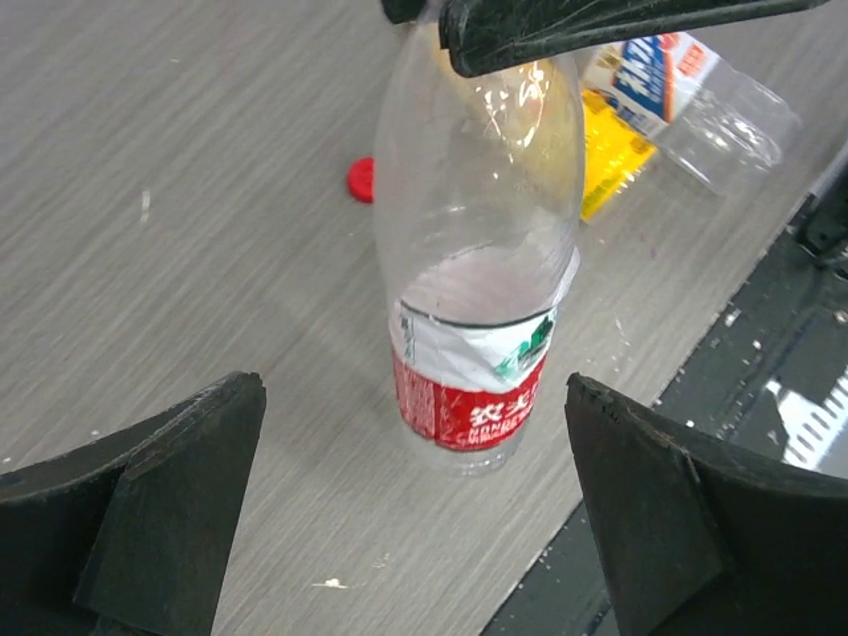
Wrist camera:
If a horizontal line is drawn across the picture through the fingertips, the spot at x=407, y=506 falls below it.
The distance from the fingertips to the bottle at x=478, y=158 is 6.4 centimeters.
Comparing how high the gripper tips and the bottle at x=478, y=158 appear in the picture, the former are lower.
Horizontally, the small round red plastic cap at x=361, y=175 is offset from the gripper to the left.
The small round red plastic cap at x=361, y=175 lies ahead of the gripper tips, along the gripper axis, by 23.7 centimeters.
